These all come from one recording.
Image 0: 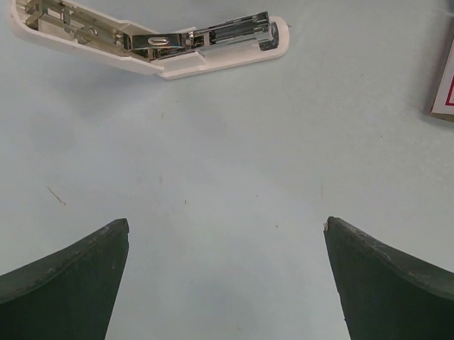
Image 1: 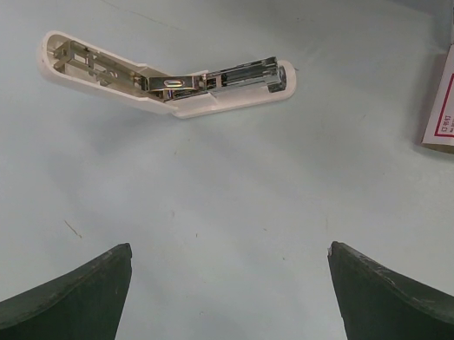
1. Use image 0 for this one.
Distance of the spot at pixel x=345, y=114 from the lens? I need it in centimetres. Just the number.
22.9
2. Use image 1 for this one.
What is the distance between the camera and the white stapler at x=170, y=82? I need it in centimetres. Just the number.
26.3
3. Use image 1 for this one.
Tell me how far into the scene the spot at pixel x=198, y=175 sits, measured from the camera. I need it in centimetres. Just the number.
28.1
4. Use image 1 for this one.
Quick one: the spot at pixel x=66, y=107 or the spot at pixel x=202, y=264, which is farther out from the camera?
spot at pixel x=66, y=107
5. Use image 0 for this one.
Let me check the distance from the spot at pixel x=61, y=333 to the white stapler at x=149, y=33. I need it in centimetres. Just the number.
20.3
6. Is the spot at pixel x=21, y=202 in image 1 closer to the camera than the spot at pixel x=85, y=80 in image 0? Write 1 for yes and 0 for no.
0
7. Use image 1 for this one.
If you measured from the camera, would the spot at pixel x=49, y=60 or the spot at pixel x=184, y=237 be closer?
spot at pixel x=49, y=60
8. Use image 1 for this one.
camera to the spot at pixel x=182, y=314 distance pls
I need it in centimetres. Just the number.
27.0
